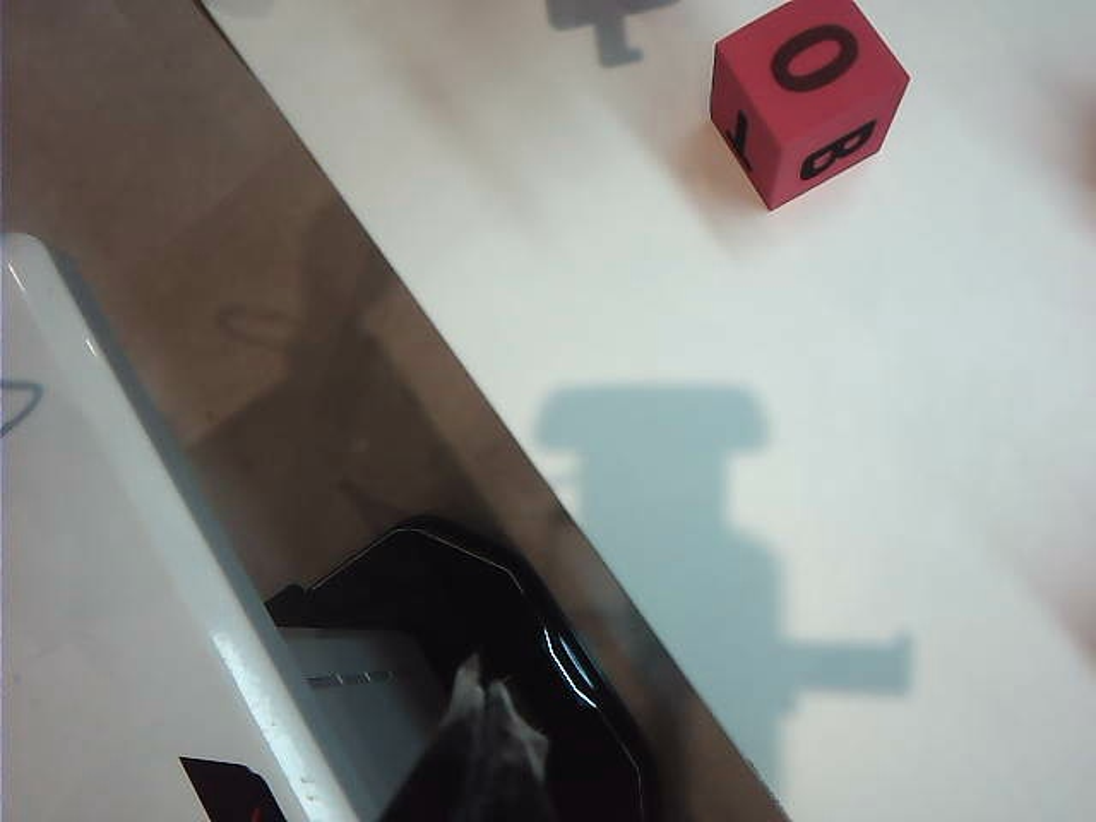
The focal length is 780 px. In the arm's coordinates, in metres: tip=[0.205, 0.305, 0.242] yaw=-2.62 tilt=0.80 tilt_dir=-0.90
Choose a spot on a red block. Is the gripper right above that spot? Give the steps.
Red block: pixel (809, 84)
Going straight down, the gripper lands at: (624, 638)
Gap right in the picture ≈ 0.069 m
Gap up in the picture ≈ 0.194 m
Picture right, in the arm's axes = (cos(yaw), sin(yaw)) = (cos(-2.62), sin(-2.62)) = (-0.867, -0.498)
Picture up, in the arm's axes = (-sin(yaw), cos(yaw)) = (0.498, -0.867)
Move = gap right × picture right + gap up × picture up = 0.069 × (-0.867, -0.498) + 0.194 × (0.498, -0.867) = (0.037, -0.203) m
New position = tip + move = (0.205, 0.305) + (0.037, -0.203) = (0.242, 0.102) m
Distance to move = √(0.037² + (-0.203)²) = 0.206 m
Lined up (within 0.02 m)? 0.206 ≥ 0.02, so no
